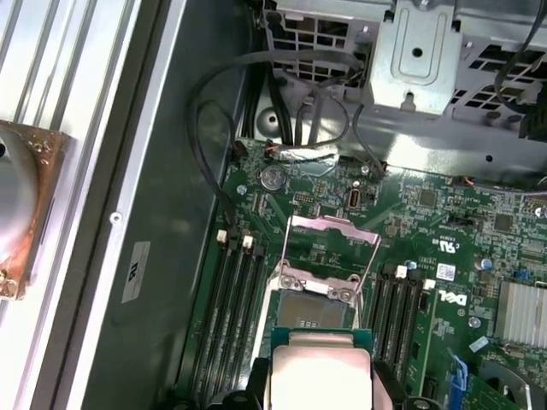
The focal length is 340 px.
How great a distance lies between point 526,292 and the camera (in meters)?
0.26

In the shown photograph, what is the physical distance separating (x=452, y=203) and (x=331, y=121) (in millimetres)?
117

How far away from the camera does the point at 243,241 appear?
0.871 ft

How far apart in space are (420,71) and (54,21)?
0.959 ft

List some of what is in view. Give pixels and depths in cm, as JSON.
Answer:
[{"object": "open socket", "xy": [313, 314], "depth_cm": 25.8}, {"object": "cover", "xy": [332, 225], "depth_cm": 26.7}]

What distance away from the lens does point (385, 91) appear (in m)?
0.19

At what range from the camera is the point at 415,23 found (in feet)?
0.64

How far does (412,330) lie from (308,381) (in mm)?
150

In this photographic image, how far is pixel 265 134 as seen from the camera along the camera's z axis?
10.77 inches

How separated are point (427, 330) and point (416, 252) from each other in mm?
61

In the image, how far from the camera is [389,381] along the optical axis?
130 millimetres

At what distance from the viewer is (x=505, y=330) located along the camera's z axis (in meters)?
0.26

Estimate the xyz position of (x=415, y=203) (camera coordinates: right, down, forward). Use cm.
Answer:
(11.2, -0.5, 26.8)

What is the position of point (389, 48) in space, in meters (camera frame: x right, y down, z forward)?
(0.066, -0.093, 0.193)

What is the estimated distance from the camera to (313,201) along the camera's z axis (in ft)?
0.88
